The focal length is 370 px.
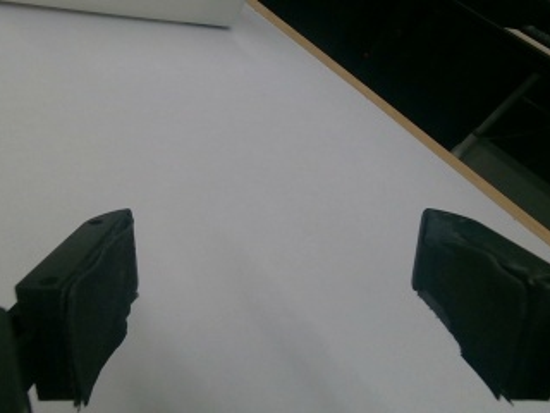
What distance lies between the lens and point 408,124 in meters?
0.50

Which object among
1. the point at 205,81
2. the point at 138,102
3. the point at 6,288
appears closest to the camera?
the point at 6,288

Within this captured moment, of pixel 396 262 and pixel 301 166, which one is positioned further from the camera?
pixel 301 166

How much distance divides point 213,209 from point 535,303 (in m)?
0.17

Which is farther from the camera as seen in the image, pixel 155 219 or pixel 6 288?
pixel 155 219

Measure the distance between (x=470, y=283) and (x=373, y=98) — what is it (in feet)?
1.56

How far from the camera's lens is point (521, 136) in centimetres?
158.4

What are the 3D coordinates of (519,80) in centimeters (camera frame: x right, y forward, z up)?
(90.3, 146.2, 46.9)

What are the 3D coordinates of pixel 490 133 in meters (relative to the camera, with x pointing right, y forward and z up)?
(0.868, 1.587, 0.296)

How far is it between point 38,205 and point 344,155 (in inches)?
9.33

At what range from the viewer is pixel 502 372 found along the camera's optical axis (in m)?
0.07

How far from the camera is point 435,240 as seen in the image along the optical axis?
93 millimetres

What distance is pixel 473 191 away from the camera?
1.286 feet

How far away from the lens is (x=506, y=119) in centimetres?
154.4

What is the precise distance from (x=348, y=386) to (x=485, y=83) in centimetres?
171.8

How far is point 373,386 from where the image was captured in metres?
0.18

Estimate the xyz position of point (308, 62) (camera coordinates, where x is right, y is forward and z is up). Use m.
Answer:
(0.039, 0.447, 0.170)

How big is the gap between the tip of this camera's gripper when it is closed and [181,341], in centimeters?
7.2

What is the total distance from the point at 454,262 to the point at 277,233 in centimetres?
14.0

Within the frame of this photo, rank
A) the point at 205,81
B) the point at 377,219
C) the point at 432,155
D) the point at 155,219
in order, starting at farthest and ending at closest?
1. the point at 432,155
2. the point at 205,81
3. the point at 377,219
4. the point at 155,219

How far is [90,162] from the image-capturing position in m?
0.19

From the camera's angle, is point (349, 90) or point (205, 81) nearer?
point (205, 81)

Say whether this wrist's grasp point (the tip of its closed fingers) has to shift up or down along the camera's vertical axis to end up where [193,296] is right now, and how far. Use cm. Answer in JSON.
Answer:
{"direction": "down", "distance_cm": 3.5}

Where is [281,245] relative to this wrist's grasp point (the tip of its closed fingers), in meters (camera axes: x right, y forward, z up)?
(0.004, 0.104, -0.016)

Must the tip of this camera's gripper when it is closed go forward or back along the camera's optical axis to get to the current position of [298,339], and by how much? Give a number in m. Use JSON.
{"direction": "forward", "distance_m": 0.065}

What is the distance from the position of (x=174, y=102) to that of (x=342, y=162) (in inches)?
5.65

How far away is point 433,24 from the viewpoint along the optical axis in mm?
1563
